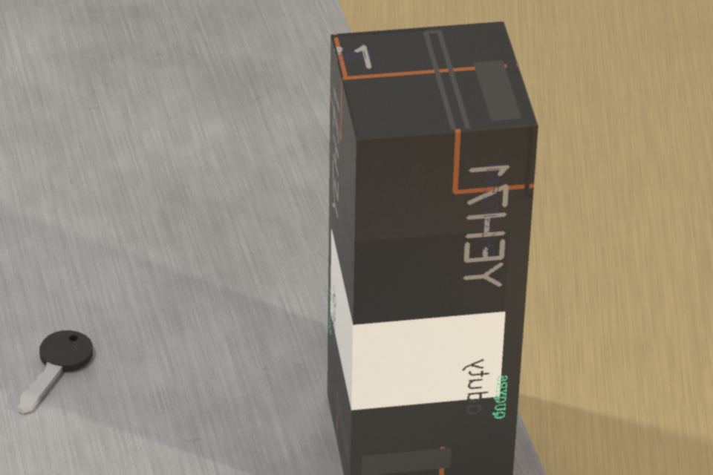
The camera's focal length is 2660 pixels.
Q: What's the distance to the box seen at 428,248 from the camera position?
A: 0.987 metres
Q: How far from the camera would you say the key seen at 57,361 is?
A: 1.127 metres
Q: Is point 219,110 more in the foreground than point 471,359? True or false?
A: False
